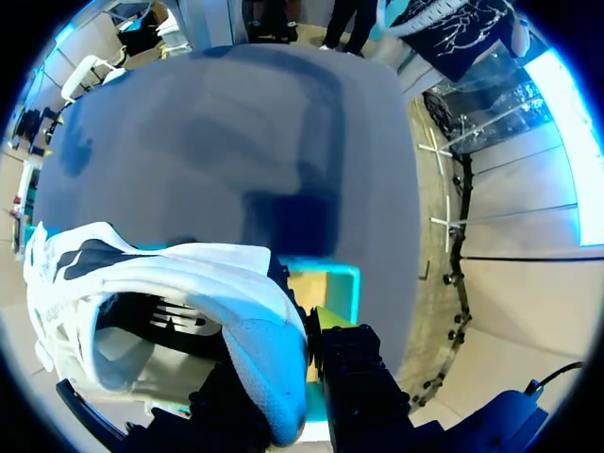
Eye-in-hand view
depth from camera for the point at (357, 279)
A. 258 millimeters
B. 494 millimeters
A

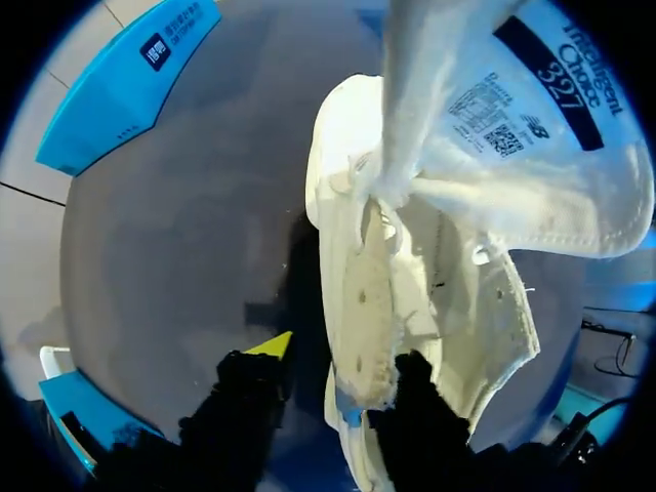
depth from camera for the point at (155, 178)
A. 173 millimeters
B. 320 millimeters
A

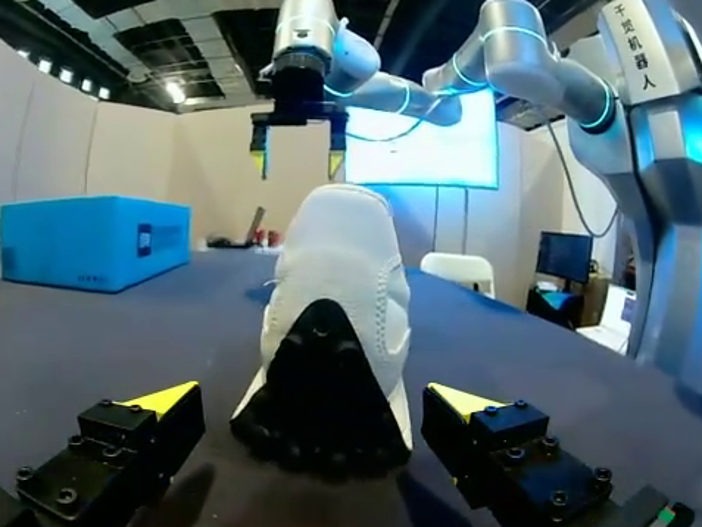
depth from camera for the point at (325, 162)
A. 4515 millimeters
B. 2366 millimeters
B

